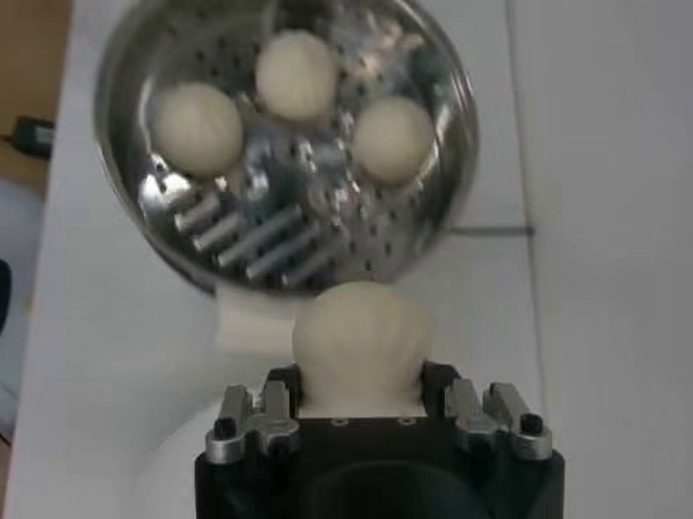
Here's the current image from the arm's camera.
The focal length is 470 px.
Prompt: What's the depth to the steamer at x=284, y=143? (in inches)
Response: 17 inches

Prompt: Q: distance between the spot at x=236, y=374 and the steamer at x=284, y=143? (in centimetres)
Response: 26 centimetres

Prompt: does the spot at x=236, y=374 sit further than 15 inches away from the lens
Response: yes

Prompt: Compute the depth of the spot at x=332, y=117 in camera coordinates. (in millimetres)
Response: 436 millimetres

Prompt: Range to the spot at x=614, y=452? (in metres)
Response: 0.45 metres

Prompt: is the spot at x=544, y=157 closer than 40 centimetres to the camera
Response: no

